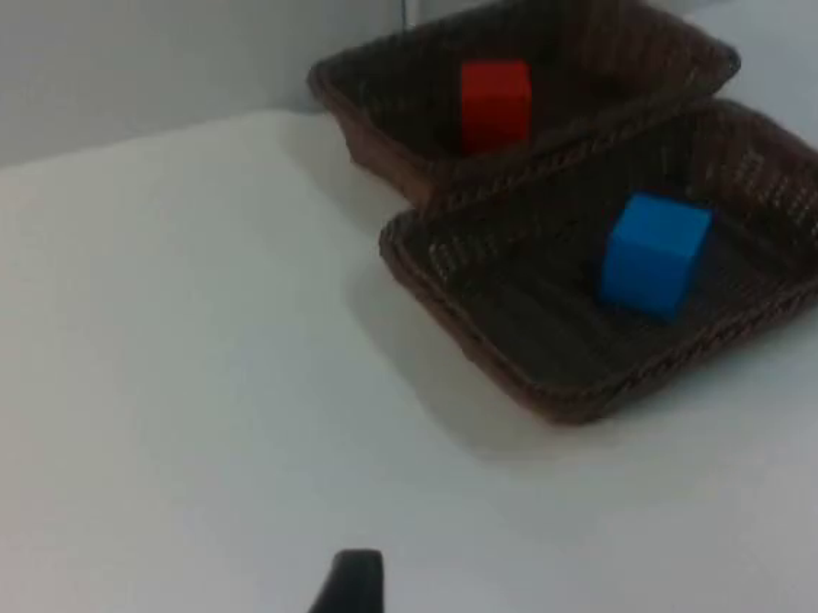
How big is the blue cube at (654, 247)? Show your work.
Real size ≈ 6.9 cm
Opposite edges: (636, 309), (668, 200)
Size in the image = √((668 - 636)² + (309 - 200)²) = 114 px
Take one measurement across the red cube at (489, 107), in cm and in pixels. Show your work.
Real size ≈ 4.9 cm
Opposite edges: (462, 107), (531, 107)
Size in the image = 531 - 462 = 69 px
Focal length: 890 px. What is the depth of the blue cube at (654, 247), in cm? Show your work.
Distance = focal length · real size / size in the image = 890 · 6.9 / 114 = 53.9 cm
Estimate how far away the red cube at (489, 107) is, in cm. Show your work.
Distance = focal length · real size / size in the image = 890 · 4.9 / 69 = 63.2 cm
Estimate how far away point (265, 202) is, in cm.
68.7
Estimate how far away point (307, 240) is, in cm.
65.4
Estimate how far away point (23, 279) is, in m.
0.636
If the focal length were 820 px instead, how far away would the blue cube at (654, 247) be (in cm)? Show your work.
Distance = focal length · real size / size in the image = 820 · 6.9 / 114 = 49.6 cm
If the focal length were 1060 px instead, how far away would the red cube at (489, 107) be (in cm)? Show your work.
Distance = focal length · real size / size in the image = 1060 · 4.9 / 69 = 75.3 cm
